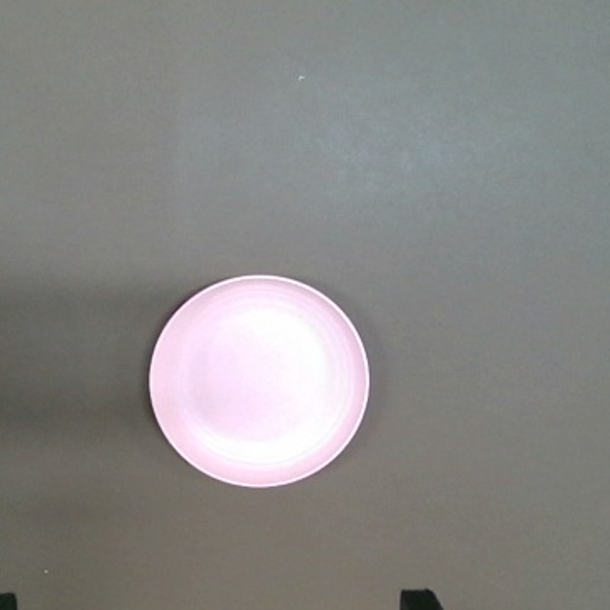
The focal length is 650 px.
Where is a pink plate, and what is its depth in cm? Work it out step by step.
Pixel: (258, 373)
Endpoints: (151, 381), (368, 381)
Size in the image = 368 − 151 = 217 px
Physical size ≈ 19.4 cm
Depth = focal length × physical size ÷ size in the image = 650 × 19.4 ÷ 217 = 58.1 cm
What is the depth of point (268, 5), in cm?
52.9
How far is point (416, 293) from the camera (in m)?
0.579
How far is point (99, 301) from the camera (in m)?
0.583
